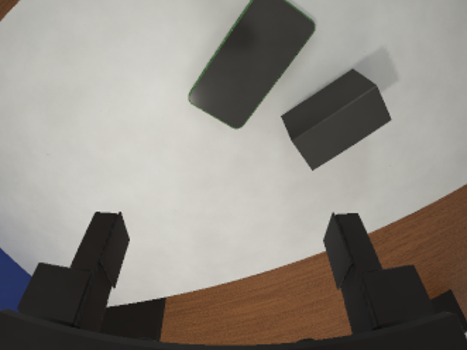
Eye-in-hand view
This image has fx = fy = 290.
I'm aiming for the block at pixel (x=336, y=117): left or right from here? I'm going with right.
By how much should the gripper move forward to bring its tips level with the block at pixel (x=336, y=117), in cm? 16.8 centimetres more.
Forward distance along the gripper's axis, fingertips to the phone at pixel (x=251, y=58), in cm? About 22.1 centimetres.
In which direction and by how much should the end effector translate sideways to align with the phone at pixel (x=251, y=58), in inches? That's 1.0 inches to the right.
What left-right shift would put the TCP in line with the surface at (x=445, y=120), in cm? Maybe 31.5 centimetres to the right.
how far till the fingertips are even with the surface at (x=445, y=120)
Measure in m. Looks like 0.231 metres.
